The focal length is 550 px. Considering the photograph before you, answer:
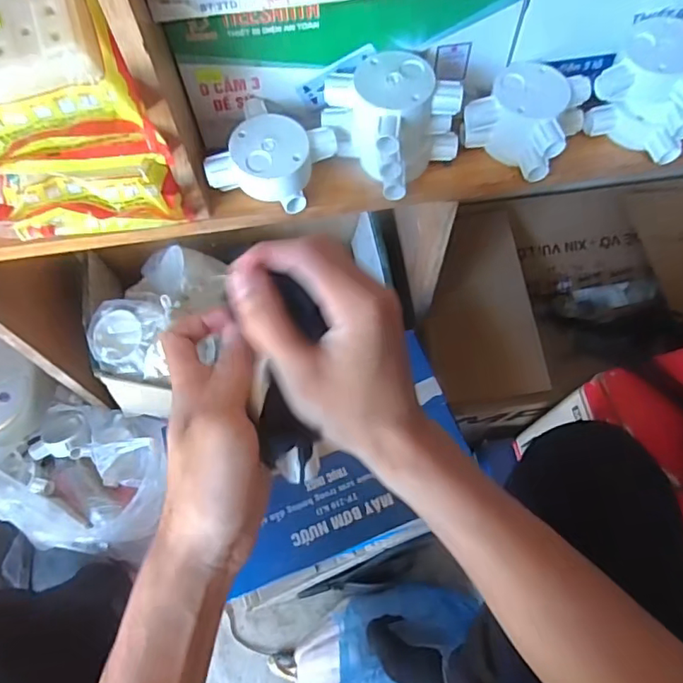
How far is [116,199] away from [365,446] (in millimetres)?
287

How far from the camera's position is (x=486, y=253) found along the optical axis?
0.785 metres

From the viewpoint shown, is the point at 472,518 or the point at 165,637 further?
the point at 472,518

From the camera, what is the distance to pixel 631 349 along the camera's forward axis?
0.506 meters

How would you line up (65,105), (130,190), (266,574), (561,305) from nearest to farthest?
(65,105) → (130,190) → (266,574) → (561,305)

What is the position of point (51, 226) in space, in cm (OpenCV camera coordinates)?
(-24.1, -9.5, 46.3)

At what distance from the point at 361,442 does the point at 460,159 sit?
0.336 m

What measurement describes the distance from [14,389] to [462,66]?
63.6 cm

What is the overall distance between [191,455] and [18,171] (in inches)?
11.09

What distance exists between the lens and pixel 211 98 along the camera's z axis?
18.76 inches

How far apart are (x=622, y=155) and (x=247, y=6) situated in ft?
1.185

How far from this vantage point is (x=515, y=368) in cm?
71.7

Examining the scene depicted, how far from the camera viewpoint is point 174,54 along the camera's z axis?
1.454 ft

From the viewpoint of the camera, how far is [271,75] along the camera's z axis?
46.4 centimetres

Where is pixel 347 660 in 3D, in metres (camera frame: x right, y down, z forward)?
(0.008, 0.456, 0.752)

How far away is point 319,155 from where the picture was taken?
47.1cm

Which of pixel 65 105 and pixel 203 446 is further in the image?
pixel 65 105

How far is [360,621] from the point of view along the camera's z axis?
804 millimetres

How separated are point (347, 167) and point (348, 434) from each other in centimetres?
30.0

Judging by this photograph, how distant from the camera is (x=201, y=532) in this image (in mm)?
268

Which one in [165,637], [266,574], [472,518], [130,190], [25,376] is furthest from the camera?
[25,376]

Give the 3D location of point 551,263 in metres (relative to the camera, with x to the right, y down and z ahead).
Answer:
(0.320, -0.118, 0.835)

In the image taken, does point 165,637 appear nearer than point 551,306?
Yes
